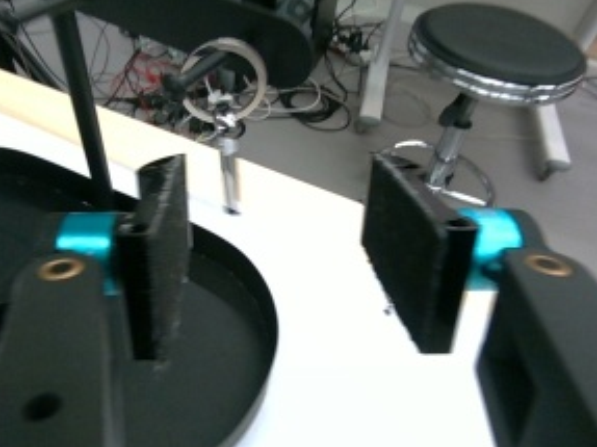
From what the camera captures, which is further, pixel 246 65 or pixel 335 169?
pixel 335 169

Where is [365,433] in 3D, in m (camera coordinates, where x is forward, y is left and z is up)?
(0.251, -0.035, -0.113)

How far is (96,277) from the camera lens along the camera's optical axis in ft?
0.226

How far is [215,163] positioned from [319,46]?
150.5 cm

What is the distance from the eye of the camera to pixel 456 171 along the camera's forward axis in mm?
1500

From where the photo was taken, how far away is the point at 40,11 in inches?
5.73

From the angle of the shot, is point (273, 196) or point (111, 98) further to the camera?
point (111, 98)

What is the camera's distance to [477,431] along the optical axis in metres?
0.264

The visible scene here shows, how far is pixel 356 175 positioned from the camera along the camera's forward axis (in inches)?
56.59

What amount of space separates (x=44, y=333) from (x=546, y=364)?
0.220 feet

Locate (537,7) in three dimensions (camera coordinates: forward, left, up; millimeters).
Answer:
(1744, -858, 788)

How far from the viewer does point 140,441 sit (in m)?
0.225

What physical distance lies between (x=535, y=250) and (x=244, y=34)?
11.9cm

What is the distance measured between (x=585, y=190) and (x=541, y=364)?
1789mm

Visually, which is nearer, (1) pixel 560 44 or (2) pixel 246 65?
(2) pixel 246 65

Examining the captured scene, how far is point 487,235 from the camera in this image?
9.2cm

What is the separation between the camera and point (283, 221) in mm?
364

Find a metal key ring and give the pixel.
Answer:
(221, 80)
